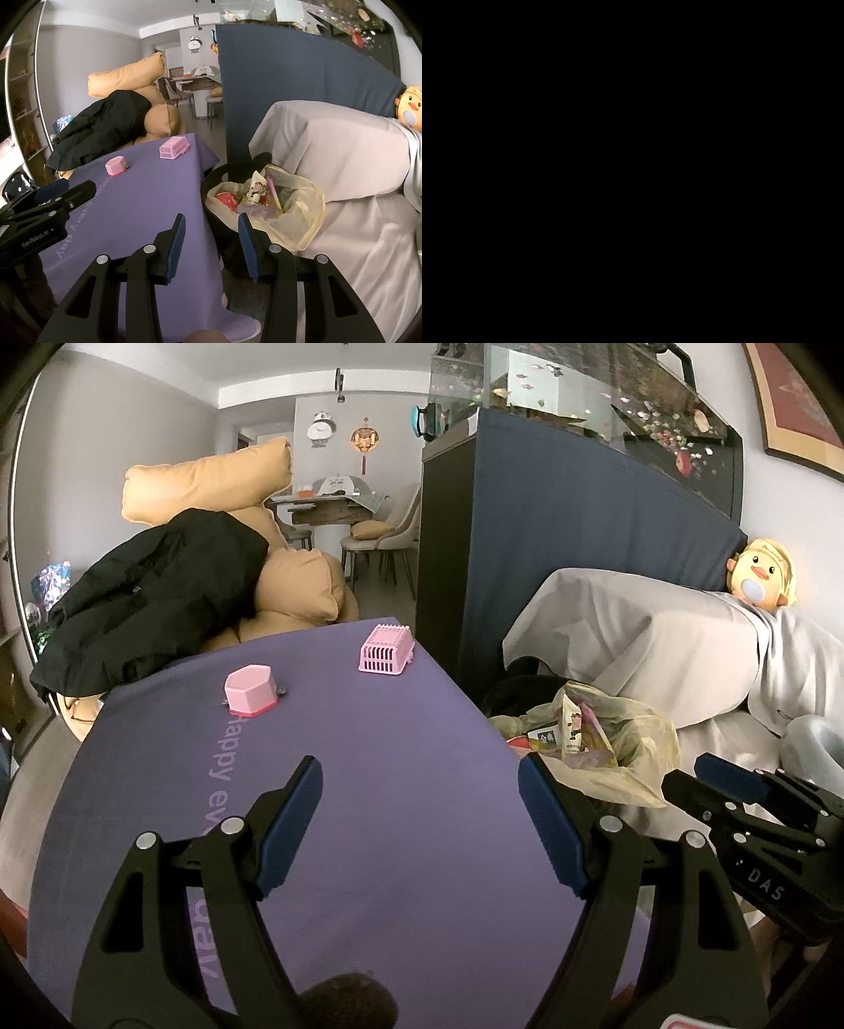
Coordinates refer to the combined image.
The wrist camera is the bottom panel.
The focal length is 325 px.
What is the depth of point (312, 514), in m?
2.444
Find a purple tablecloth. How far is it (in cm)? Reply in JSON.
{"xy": [369, 766], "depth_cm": 27.6}
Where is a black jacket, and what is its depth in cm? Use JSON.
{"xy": [153, 597], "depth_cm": 50.0}
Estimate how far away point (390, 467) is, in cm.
359.1
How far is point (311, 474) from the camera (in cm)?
343.9
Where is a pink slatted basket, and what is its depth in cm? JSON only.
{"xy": [387, 650], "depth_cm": 39.7}
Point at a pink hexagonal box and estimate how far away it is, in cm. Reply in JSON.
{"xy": [249, 691], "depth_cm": 32.3}
